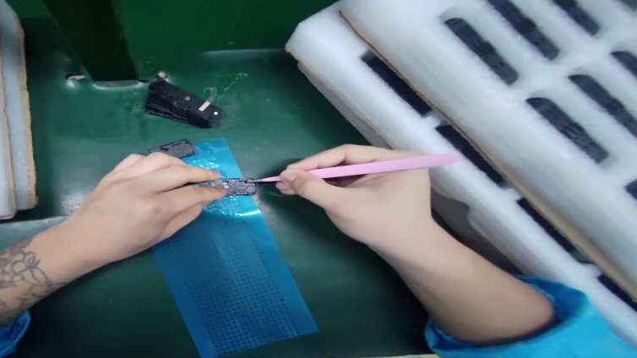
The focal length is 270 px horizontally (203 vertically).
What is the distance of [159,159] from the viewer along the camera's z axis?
180 mm

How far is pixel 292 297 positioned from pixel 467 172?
0.612 feet

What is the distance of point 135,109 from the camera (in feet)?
0.707

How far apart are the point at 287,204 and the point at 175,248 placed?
0.391 feet

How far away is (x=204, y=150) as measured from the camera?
24.0 cm

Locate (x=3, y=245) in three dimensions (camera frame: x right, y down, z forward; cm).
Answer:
(-26.1, 7.4, 14.0)

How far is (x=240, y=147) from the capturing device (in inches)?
10.13

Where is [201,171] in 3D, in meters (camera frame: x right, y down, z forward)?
(-0.086, -0.010, 0.203)

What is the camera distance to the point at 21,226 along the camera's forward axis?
0.151 metres

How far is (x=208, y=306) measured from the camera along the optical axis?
21.6 centimetres

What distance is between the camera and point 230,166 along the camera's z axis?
9.81 inches

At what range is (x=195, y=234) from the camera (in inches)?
8.78

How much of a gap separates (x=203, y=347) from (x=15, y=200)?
23.6 cm

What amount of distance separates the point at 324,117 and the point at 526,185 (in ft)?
0.518

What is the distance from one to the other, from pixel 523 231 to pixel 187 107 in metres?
0.286

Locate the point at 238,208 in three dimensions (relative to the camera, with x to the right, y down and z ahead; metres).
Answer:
(-0.068, 0.035, 0.248)

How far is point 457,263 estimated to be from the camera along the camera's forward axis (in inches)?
9.51

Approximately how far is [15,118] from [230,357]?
1.125ft
